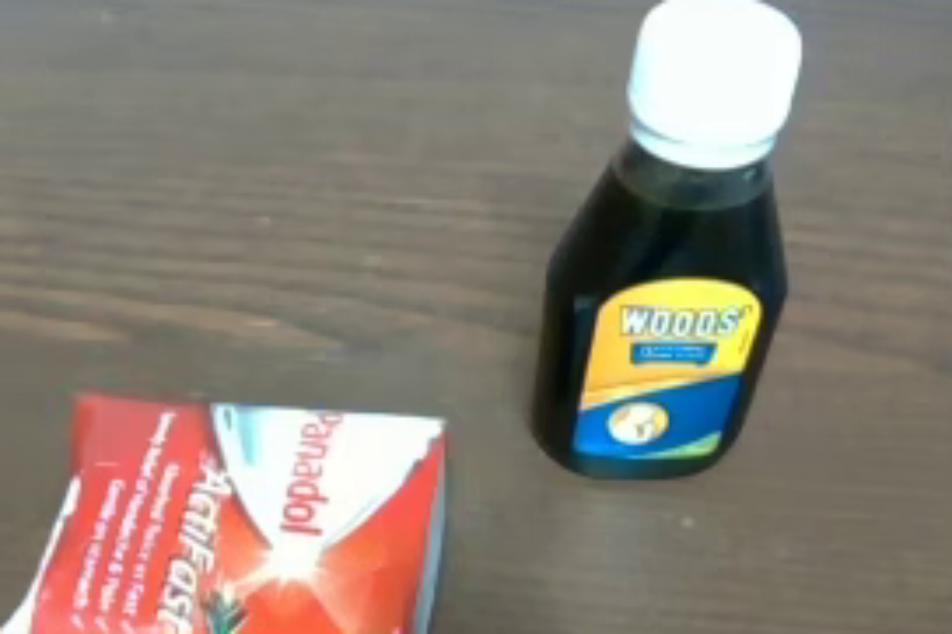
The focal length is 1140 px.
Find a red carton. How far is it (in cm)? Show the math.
Location: (222, 618)
Opposite edges: (46, 551), (432, 593)
Apparent size = √((432 − 46)² + (593 − 551)²) = 388 px
Actual size ≈ 7.8 cm
Depth = focal length × actual size ÷ apparent size = 1140 × 7.8 ÷ 388 = 22.9 cm
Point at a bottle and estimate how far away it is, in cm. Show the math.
Location: (666, 278)
Opposite edges: (570, 225), (783, 248)
Apparent size = √((783 − 570)² + (248 − 225)²) = 214 px
Actual size ≈ 4.4 cm
Depth = focal length × actual size ÷ apparent size = 1140 × 4.4 ÷ 214 = 23.4 cm
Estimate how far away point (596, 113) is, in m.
0.391
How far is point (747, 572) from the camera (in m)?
0.265
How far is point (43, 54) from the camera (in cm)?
42.1
